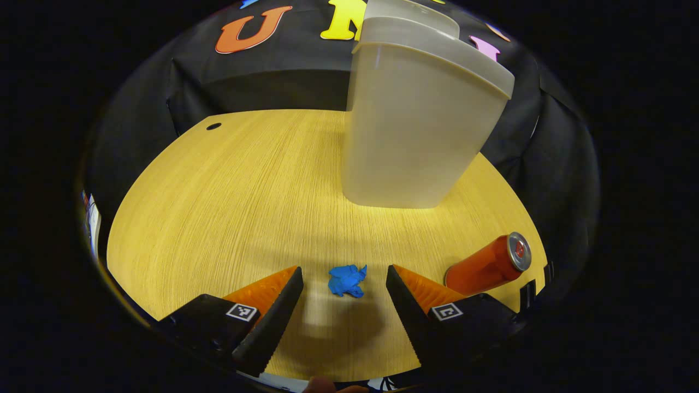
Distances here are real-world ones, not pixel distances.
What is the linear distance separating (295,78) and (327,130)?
37.2cm

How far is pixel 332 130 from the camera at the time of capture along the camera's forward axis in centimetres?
42.7

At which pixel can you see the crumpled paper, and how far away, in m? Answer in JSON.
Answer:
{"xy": [346, 280], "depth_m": 0.154}

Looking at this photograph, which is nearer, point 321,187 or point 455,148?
point 455,148

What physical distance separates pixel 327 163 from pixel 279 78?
563mm

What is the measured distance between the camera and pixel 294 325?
0.410 feet

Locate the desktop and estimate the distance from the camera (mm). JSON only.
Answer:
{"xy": [229, 207], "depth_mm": 211}

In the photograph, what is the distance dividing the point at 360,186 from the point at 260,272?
0.557 ft

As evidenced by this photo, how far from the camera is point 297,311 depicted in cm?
13.7

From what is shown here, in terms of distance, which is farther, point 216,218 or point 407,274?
point 216,218

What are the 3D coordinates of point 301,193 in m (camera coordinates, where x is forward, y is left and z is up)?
(0.252, 0.071, 0.011)

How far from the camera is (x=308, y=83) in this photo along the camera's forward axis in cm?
52.4

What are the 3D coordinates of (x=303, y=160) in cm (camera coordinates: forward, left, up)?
(31.1, 8.6, 8.3)

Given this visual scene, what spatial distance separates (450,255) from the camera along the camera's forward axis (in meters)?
0.203

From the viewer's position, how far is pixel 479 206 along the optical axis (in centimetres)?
28.3

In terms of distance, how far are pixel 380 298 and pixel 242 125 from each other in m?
0.580

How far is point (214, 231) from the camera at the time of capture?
7.06 inches

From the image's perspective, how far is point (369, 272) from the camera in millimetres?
180

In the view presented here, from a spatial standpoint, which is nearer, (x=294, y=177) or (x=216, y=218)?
(x=216, y=218)
